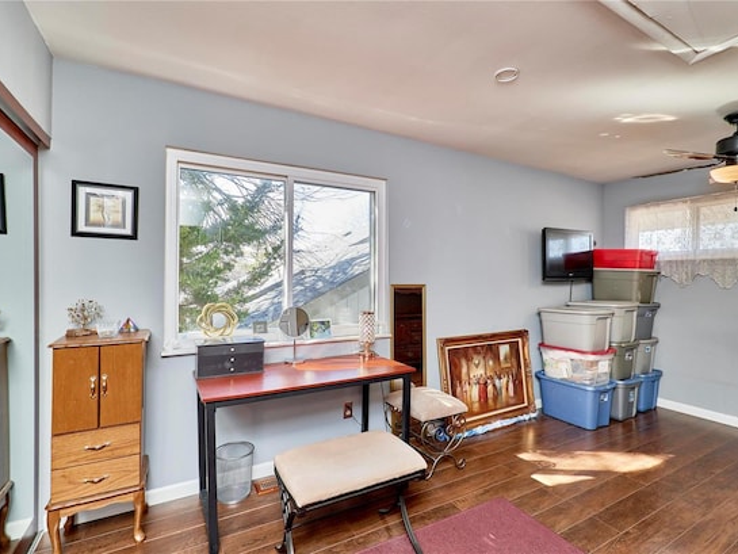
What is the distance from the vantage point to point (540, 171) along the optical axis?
395 cm

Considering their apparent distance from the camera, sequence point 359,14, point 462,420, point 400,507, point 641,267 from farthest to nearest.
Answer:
point 641,267, point 462,420, point 400,507, point 359,14

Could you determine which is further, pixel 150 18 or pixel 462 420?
pixel 462 420

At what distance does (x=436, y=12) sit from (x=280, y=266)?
1769 millimetres

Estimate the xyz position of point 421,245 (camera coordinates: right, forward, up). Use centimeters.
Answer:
(46, 317, 27)

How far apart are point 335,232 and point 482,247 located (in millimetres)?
1537

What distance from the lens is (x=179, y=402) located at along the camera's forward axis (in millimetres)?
2280

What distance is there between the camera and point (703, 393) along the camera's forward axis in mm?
3637

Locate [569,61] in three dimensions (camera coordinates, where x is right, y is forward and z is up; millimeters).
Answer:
(1066, 1909, 1143)

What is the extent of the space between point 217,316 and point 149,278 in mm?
442

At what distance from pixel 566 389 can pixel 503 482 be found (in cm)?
148

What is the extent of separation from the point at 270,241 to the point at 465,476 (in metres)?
2.13

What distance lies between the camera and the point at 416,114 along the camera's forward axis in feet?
8.60

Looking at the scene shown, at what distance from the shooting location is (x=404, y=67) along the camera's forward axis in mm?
2009

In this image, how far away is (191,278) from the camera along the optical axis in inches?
92.8

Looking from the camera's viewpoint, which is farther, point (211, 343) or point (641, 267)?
point (641, 267)

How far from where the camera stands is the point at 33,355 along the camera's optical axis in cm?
192

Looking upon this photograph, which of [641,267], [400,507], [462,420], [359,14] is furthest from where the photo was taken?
[641,267]

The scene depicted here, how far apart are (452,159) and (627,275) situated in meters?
2.33

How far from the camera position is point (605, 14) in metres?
1.56

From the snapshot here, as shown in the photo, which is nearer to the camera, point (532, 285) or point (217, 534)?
point (217, 534)

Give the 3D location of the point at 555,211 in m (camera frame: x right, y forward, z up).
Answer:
(2.11, 4.06, 0.73)

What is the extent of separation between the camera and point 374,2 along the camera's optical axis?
1528mm
